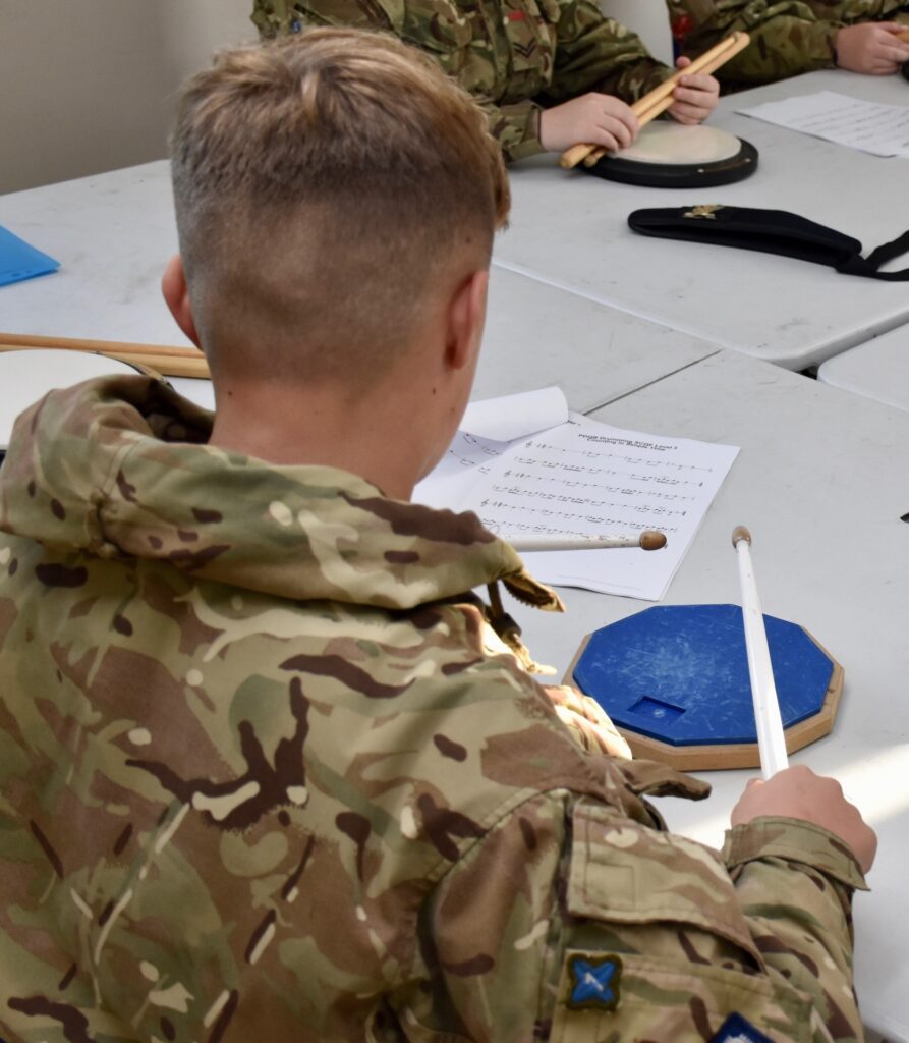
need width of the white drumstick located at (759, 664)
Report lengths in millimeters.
15 millimeters
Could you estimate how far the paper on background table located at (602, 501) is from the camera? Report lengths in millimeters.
1890 millimeters
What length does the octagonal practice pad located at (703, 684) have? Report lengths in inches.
8.2 inches
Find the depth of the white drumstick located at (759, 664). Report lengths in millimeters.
1546 millimeters
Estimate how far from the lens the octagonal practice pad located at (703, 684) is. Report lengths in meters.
1.620 meters
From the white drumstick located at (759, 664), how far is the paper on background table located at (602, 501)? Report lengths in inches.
14.8 inches
